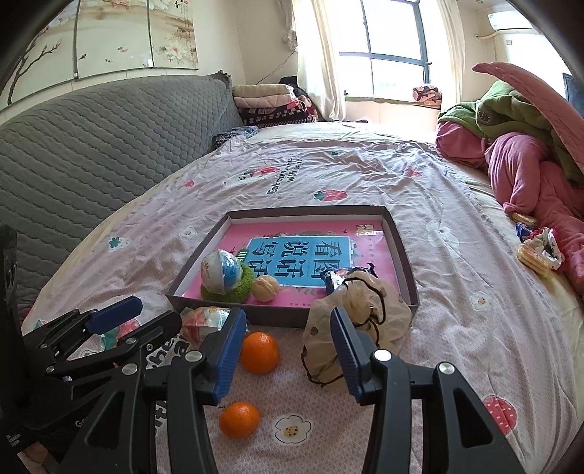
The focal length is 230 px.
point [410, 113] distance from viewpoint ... 2.09 m
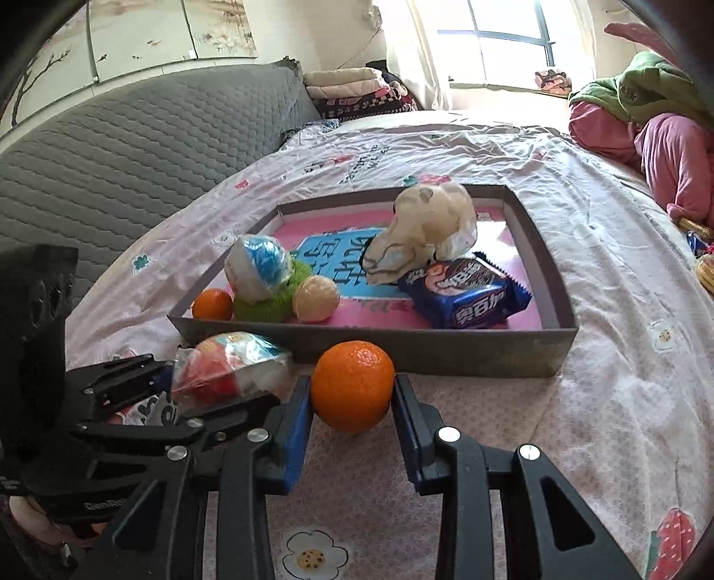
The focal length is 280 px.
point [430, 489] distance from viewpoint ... 0.07 m
